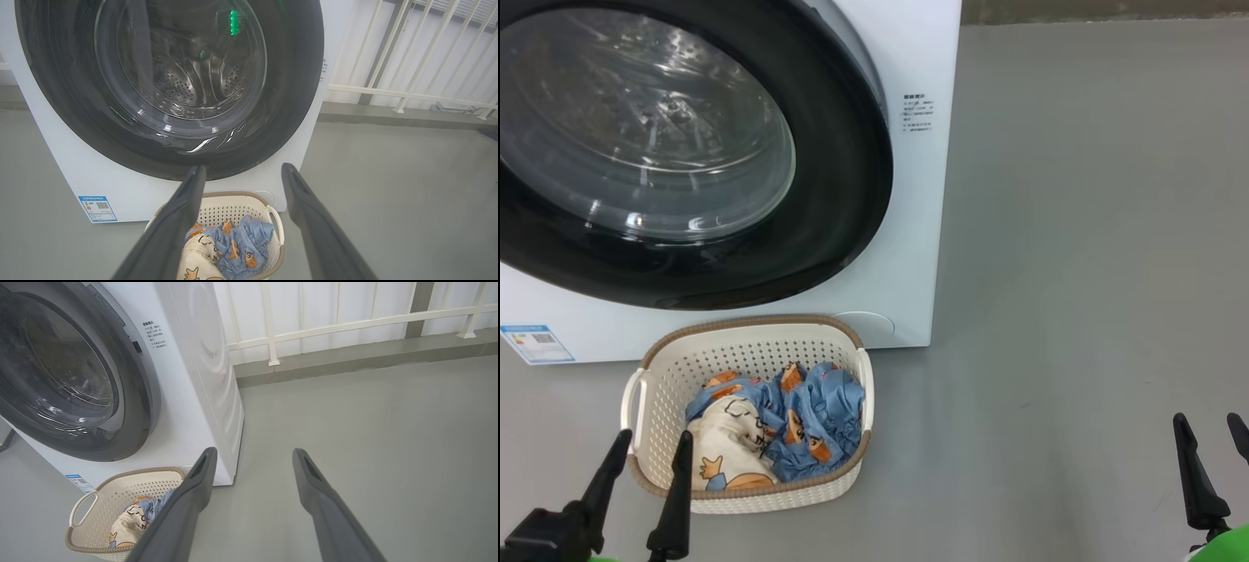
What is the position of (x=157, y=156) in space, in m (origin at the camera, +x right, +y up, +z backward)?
(-0.190, -0.044, -0.395)

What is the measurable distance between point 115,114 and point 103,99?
0.112 ft

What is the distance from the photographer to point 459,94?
1.47 meters

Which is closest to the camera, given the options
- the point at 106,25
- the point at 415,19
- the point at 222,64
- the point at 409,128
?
the point at 106,25

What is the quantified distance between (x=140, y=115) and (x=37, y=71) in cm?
16.6

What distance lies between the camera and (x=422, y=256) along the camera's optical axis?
56.0 centimetres

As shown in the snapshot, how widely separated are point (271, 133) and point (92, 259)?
0.54m

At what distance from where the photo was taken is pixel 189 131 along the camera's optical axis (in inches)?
17.01

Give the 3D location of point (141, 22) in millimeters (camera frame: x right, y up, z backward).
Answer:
(-185, 194, -320)

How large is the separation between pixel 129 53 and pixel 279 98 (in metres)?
0.29

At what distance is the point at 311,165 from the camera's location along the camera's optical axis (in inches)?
34.98

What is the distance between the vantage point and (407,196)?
781mm

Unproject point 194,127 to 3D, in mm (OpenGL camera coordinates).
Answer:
(-125, 18, -437)

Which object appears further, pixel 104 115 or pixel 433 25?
pixel 433 25

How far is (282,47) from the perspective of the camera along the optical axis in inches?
12.89

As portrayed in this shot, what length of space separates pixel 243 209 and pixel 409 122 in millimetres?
1523

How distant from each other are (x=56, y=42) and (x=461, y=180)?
153.4 centimetres

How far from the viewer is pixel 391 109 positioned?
4.905ft

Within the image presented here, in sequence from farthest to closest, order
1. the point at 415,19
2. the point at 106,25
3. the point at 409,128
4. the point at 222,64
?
1. the point at 409,128
2. the point at 415,19
3. the point at 222,64
4. the point at 106,25

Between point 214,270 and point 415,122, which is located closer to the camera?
point 214,270

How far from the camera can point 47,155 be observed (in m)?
0.73

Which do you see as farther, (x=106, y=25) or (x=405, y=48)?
(x=405, y=48)

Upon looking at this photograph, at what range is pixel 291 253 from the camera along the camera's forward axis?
53.1 centimetres
